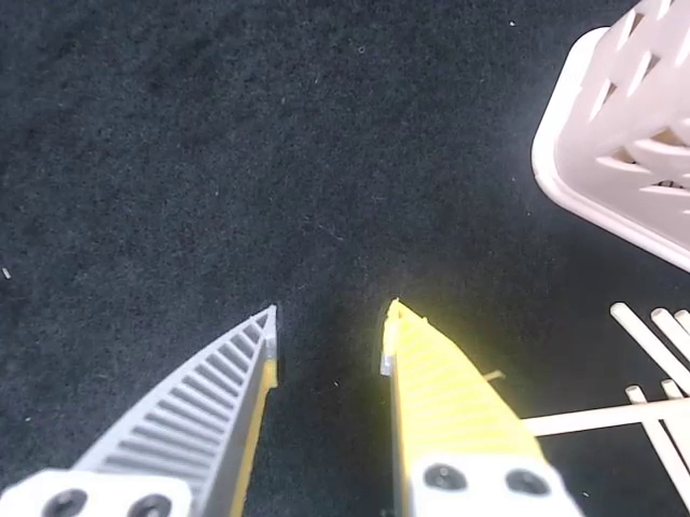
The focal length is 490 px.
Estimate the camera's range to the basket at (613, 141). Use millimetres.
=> About 136 mm.
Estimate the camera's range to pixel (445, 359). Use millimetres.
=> About 107 mm.
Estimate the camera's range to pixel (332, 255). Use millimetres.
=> About 157 mm.
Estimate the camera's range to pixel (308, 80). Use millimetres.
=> About 163 mm.
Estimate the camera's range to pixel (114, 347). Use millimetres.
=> About 145 mm.
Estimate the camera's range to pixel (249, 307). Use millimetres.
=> About 152 mm.
